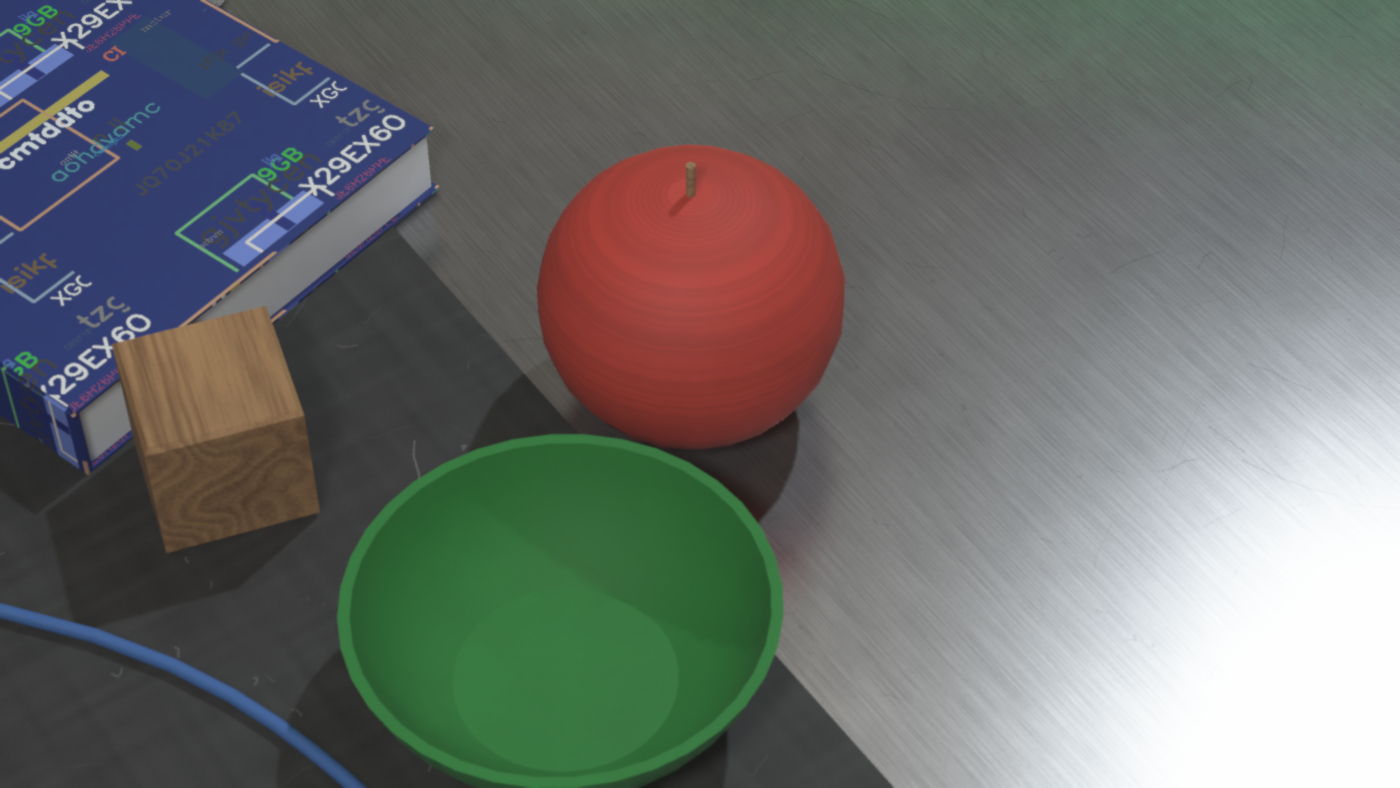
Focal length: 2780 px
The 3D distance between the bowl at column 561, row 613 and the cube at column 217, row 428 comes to 10.1 centimeters.
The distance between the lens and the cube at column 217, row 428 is 71.3 centimeters.
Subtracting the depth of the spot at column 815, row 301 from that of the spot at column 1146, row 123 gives 12.8 centimeters.
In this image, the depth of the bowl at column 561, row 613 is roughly 72.0 centimeters.
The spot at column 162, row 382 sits 72.3 centimeters from the camera.
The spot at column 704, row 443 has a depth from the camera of 73.9 centimeters.
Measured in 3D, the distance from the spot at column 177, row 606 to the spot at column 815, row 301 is 18.5 centimeters.
